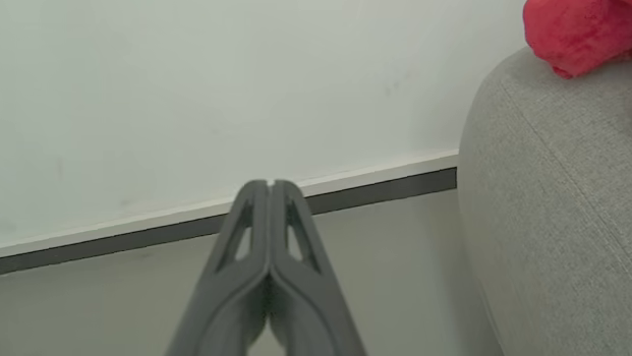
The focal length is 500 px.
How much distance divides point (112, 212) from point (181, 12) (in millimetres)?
392

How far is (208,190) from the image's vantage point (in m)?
0.827

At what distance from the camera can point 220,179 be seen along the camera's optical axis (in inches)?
32.07

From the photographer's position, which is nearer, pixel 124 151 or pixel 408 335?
pixel 408 335

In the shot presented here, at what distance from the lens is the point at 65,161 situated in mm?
787

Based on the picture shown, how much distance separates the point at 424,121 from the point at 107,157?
0.508 meters

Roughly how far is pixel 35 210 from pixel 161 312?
1.032 ft

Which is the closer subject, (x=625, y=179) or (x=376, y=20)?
(x=625, y=179)

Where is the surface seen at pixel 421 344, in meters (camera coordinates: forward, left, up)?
(0.621, -0.125, -0.204)

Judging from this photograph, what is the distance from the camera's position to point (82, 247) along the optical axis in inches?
35.14

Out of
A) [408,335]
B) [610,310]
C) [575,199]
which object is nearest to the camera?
[610,310]

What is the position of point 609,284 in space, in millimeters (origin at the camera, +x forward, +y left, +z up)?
(263, -147, -54)

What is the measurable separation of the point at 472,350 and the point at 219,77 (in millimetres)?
489

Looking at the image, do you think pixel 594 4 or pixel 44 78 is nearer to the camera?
pixel 594 4

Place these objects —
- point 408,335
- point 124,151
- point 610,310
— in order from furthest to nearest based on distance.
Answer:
point 124,151 > point 408,335 > point 610,310

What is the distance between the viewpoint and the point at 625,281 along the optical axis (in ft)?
0.836

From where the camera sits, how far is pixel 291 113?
2.436 ft

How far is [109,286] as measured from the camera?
83.9cm

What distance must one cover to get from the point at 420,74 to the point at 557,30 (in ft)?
1.208

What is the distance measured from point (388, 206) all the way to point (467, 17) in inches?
12.67

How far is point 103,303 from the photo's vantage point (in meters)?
0.809

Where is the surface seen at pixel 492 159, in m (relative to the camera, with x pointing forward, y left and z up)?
(0.402, -0.136, 0.015)

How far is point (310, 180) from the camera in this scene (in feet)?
2.658
